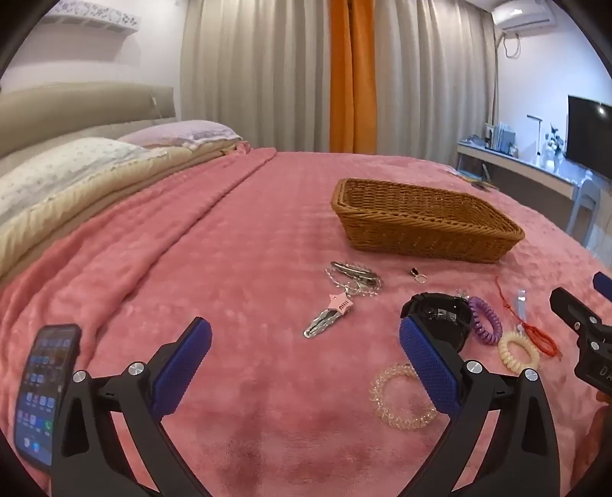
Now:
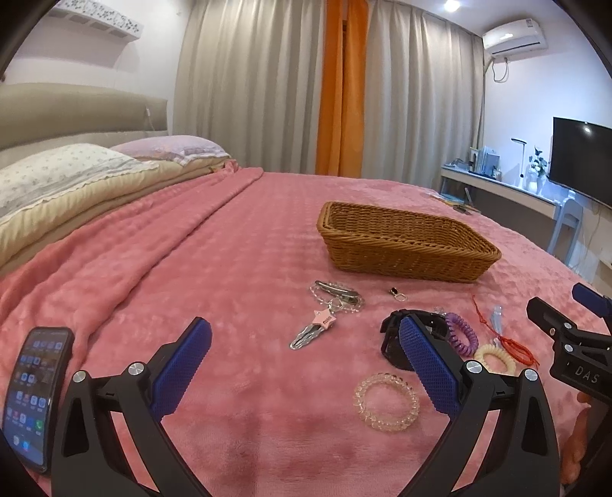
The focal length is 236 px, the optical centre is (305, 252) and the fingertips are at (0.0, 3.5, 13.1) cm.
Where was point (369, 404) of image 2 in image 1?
[387, 399]
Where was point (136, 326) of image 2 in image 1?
[144, 318]
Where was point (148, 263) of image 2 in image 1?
[157, 251]
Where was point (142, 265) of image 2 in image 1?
[151, 254]
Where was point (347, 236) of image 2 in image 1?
[363, 214]
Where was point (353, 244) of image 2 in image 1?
[371, 222]
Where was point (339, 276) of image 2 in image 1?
[356, 257]
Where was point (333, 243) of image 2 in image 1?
[349, 221]
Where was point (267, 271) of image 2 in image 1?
[280, 254]
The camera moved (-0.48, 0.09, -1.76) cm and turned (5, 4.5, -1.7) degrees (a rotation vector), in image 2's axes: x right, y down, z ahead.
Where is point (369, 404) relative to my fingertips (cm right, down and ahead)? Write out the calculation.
In image 1: (387, 399)
Lens distortion: large, but it mostly cancels out here
With the camera's turn undone = (387, 399) rotated by (-5, -4.5, 1.7) degrees = (366, 428)
Parallax in y = 428 - 404 = 24 px
Pixels from centre = 428 - 252 = 176 px
Depth = (focal length × move down - pixels from centre × move ahead) / parallax = (236 × 0.09 - 176 × (-1.76)) / 24 = (21.24 - (-309.76)) / 24 = 331 / 24 = 13.8 cm
Right of the camera ≈ 4.6 cm
Down from the camera ≈ 10.8 cm
Offset = (right, down, depth) - fingertips = (4.6, 10.8, 13.8) - (0.0, 3.5, 13.1) = (4.6, 7.3, 0.7) cm
Between the fingers? no
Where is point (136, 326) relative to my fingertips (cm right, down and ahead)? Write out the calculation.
In image 1: (144, 318)
Lens distortion: too large to triangulate
Depth by eye ≈ 18.3 cm
Right of the camera ≈ -16.9 cm
Down from the camera ≈ 7.4 cm
Offset = (right, down, depth) - fingertips = (-16.9, 7.4, 18.3) - (0.0, 3.5, 13.1) = (-16.9, 3.9, 5.2) cm
Between the fingers? no
